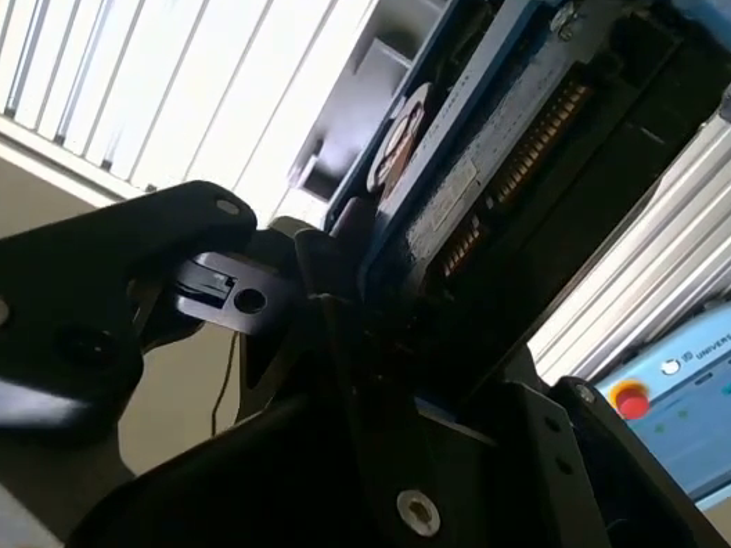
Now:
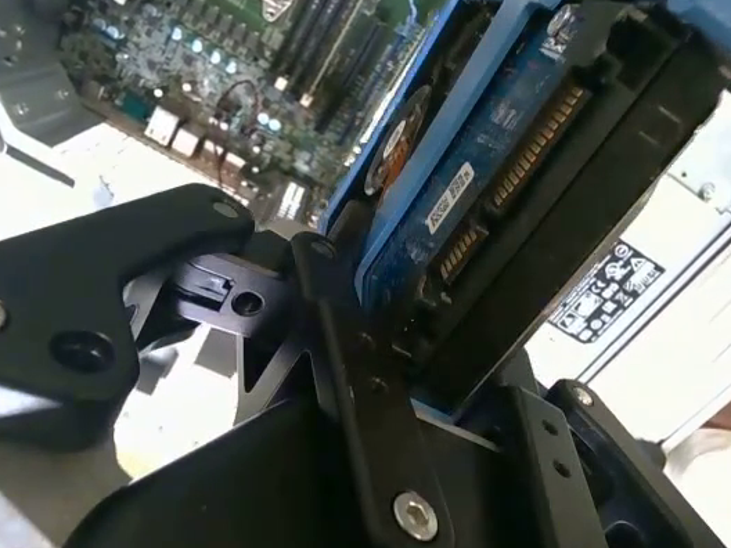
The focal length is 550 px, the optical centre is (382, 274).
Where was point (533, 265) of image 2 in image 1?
moved
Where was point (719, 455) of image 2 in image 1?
out of view
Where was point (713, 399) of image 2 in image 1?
out of view
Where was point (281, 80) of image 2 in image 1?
out of view
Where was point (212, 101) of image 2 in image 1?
out of view
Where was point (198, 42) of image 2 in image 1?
out of view
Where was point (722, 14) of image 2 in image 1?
moved
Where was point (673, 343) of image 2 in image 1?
out of view
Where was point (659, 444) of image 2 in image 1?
out of view
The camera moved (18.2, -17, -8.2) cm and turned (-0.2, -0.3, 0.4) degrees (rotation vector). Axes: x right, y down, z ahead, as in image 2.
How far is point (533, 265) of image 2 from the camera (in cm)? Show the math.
Same point in image 1: it moved, so can't triangulate
Estimated depth: about 9.5 cm
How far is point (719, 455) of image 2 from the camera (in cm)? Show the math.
Same point in image 1: out of view, so can't triangulate
Estimated depth: about 58.5 cm
